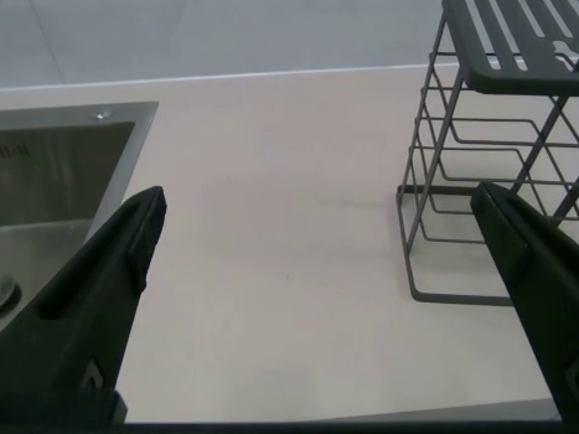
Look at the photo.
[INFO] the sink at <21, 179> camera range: 61 centimetres.
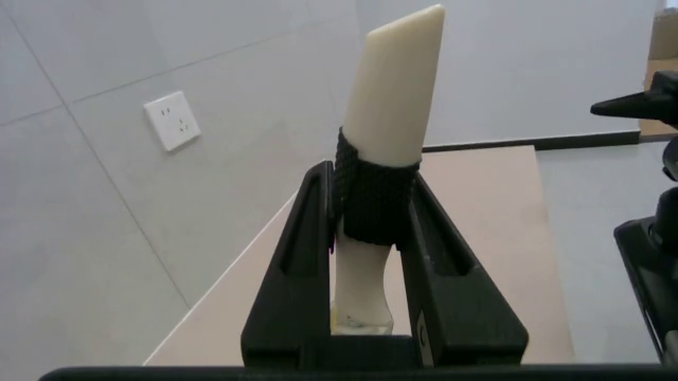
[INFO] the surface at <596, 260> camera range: 141 centimetres.
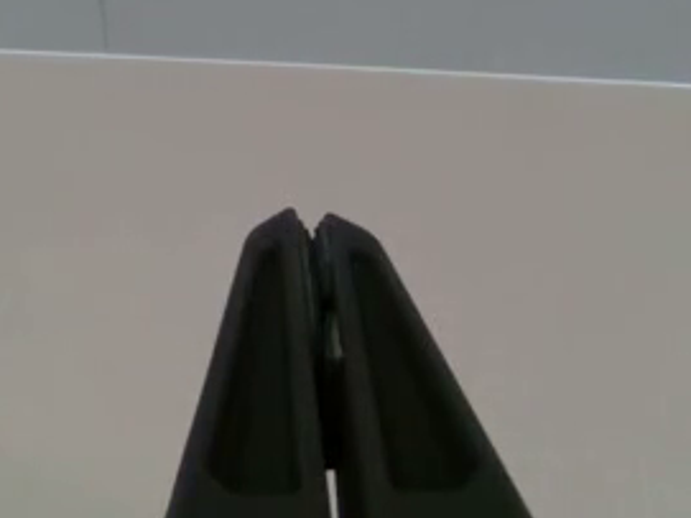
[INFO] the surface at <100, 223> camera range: 46 centimetres.
